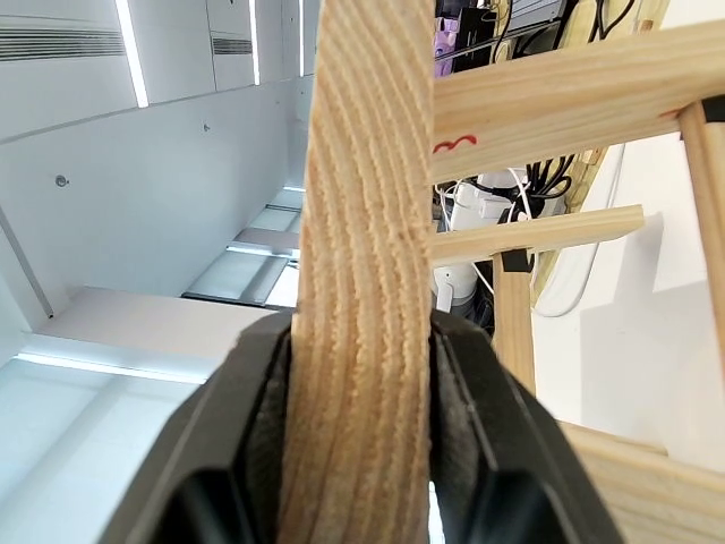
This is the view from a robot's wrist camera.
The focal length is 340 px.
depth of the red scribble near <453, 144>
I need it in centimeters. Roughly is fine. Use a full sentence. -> Relative to the camera, the red scribble near <453, 144> sits at a depth of 12 centimeters.
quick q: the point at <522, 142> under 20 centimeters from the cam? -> yes
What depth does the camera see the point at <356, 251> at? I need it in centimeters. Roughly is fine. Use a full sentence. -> The camera sees the point at <356, 251> at a depth of 8 centimeters.
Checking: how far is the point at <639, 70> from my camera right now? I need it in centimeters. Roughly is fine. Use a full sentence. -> The z-distance from the camera to the point at <639, 70> is 11 centimeters.
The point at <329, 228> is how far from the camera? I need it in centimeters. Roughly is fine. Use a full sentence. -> In this image, the depth of the point at <329, 228> is roughly 8 centimeters.
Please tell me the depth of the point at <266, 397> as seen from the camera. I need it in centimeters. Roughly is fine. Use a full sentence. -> In camera coordinates, the point at <266, 397> has a depth of 6 centimeters.
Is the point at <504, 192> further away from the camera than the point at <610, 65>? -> yes
